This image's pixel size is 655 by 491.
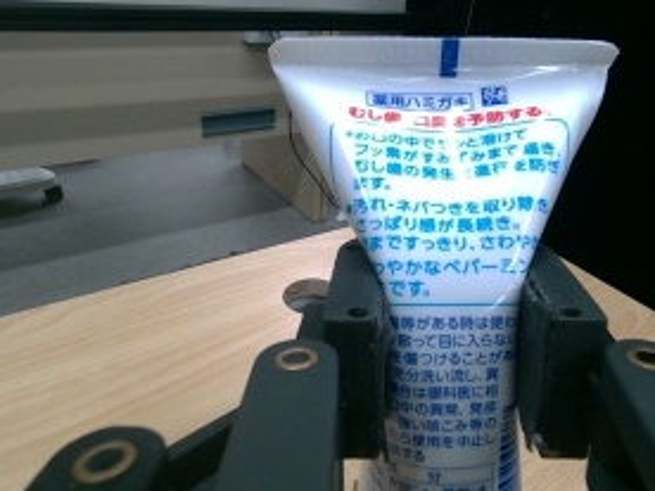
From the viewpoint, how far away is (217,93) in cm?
136.6

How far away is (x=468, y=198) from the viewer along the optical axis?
0.279 ft

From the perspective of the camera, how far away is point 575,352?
2.84 inches

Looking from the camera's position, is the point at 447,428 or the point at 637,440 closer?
the point at 637,440

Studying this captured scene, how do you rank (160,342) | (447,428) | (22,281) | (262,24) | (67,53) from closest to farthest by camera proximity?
(447,428) → (160,342) → (67,53) → (262,24) → (22,281)

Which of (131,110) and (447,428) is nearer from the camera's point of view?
(447,428)

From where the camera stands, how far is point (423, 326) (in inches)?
3.33

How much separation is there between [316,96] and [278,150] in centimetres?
172.9

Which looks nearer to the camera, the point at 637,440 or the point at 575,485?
the point at 637,440

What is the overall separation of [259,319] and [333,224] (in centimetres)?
131.0

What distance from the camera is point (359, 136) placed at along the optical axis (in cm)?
9.2

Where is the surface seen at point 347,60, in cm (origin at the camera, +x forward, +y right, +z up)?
(9.4, 0.4, 3.4)

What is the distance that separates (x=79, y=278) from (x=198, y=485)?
142.6 centimetres

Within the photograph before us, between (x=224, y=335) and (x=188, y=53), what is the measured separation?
1067 millimetres

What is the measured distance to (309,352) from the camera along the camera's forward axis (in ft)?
0.241

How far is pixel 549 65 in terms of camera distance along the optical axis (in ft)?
0.296

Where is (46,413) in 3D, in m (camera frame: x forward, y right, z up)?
(0.317, -0.161, -0.098)

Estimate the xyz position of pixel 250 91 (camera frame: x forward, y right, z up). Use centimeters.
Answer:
(141.0, -20.1, 41.2)

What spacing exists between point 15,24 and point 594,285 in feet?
3.356

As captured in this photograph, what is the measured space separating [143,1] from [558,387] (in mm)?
1260

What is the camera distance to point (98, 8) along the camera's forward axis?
1.017 m

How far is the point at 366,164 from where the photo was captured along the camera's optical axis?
90 millimetres

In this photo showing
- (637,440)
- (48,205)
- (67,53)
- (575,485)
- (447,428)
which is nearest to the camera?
(637,440)
